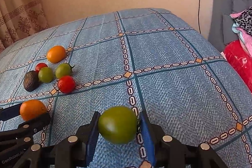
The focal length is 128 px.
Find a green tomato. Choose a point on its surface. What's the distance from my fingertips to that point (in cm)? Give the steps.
Where the fingertips would meet: pixel (121, 117), depth ≈ 12.9 cm
Green tomato: pixel (118, 124), depth ≈ 9.5 cm
Ahead = object depth - fingertip depth = 9.5 - 12.9 = -3.4 cm
Right of the fingertips ≈ -0.2 cm
Down from the fingertips ≈ -0.3 cm
Straight-line distance = √(ahead² + right² + down²) = √((-3.4)² + (-0.2)² + (-0.3)²) = 3.4 cm
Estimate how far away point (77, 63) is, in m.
0.238
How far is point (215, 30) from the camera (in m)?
1.010
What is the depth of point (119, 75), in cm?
19.3
